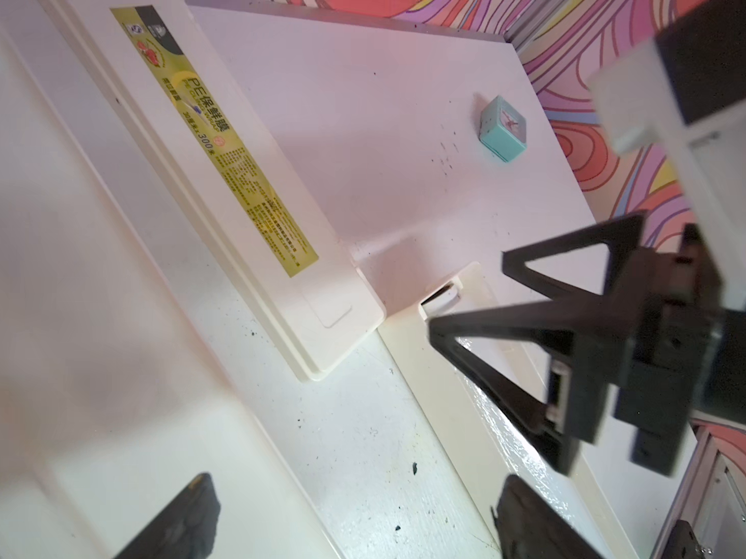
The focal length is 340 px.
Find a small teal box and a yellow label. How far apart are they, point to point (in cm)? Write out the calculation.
Small teal box: pixel (501, 121), depth ≈ 45.1 cm
Yellow label: pixel (226, 145), depth ≈ 26.4 cm
Gap in the image plane ≈ 31.4 cm
Depth gap = 45.1 - 26.4 = 18.7 cm
Straight-line distance = √(gap in the image plane² + depth gap²) = √(31.4² + 18.7²) = 36.5 cm
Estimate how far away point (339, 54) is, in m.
0.377
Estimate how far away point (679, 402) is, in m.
0.122
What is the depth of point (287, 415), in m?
0.251
